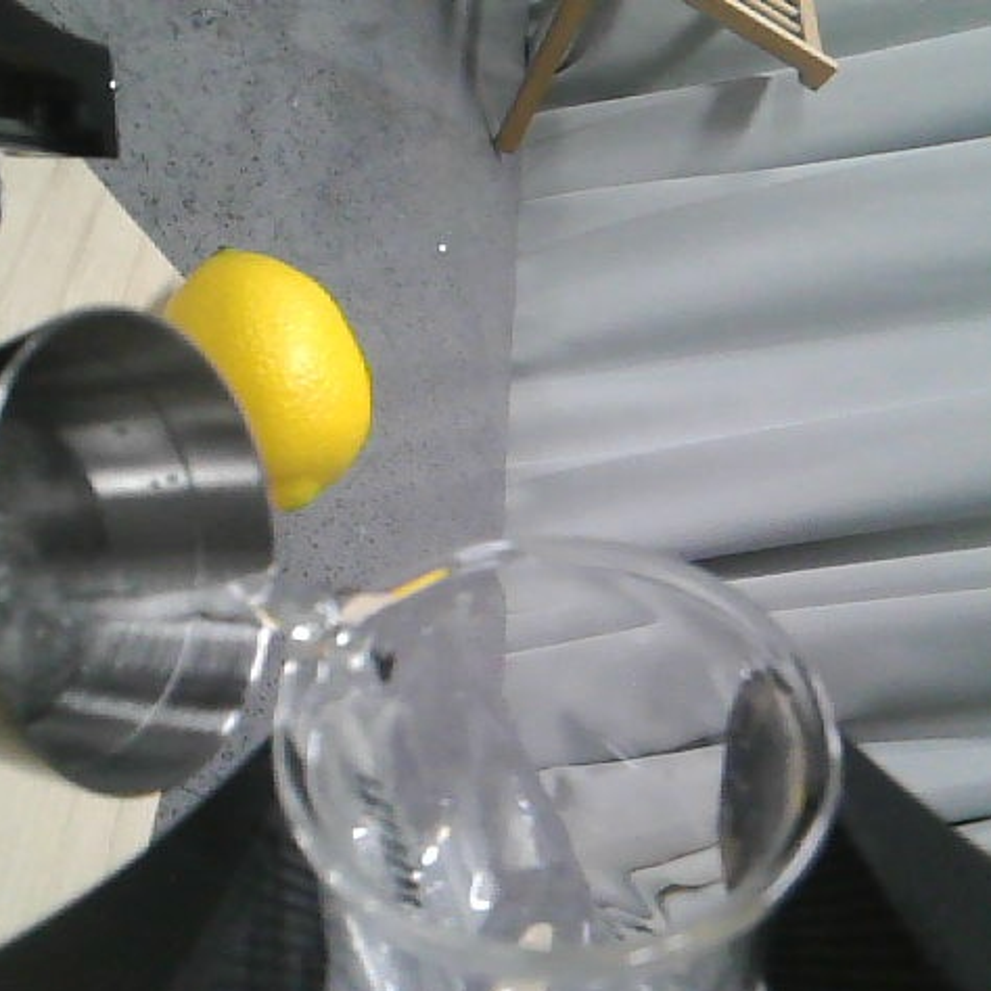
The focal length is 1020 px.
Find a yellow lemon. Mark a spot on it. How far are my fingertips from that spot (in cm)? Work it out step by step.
Where the fingertips would meet: pixel (565, 757), depth ~ 11.7 cm
Yellow lemon: pixel (262, 318), depth ~ 32.2 cm
Ahead = object depth - fingertip depth = 32.2 - 11.7 = 20.5 cm
Right of the fingertips ~ -9.4 cm
Down from the fingertips ~ -8.2 cm
Straight-line distance = sqrt(ahead**2 + right**2 + down**2) = sqrt(20.5**2 + (-9.4)**2 + (-8.2)**2) = 24.0 cm
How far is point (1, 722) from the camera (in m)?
0.083
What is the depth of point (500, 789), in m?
0.126
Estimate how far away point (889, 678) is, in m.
0.604
